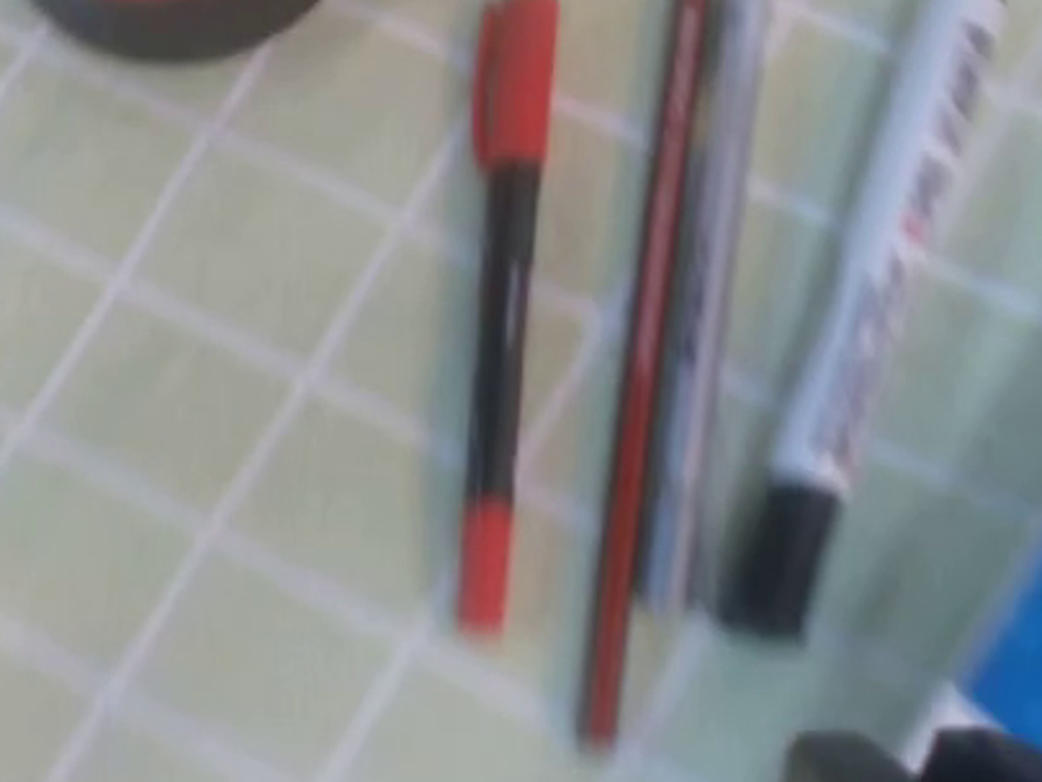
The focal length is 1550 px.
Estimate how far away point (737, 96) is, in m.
0.320
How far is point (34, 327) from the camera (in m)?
0.338
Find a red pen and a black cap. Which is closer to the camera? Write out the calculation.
Red pen: pixel (523, 27), depth ~ 33.3 cm
Black cap: pixel (780, 567), depth ~ 29.8 cm
Depths: 29.8 < 33.3
Answer: black cap
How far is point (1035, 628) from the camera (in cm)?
27.0
